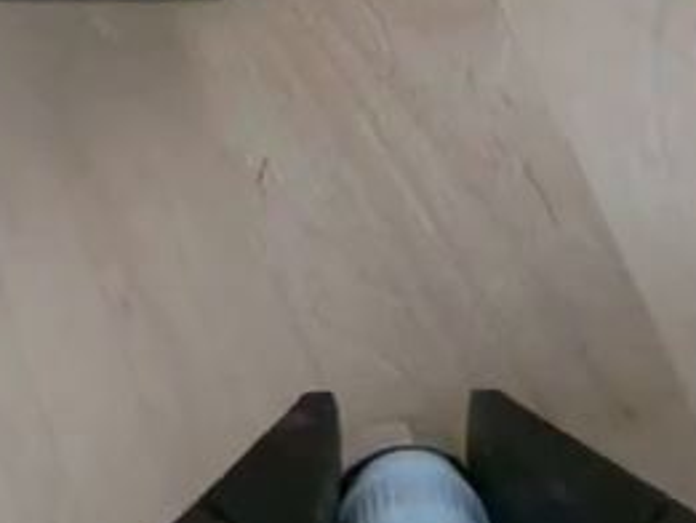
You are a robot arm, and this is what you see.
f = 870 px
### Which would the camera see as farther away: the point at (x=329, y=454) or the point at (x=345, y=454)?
point at (x=345, y=454)

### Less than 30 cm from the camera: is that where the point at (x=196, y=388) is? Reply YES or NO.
YES

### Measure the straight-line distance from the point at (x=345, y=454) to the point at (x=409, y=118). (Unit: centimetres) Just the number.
5.2

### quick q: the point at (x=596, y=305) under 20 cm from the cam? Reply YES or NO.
YES

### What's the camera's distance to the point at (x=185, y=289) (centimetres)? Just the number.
14.0

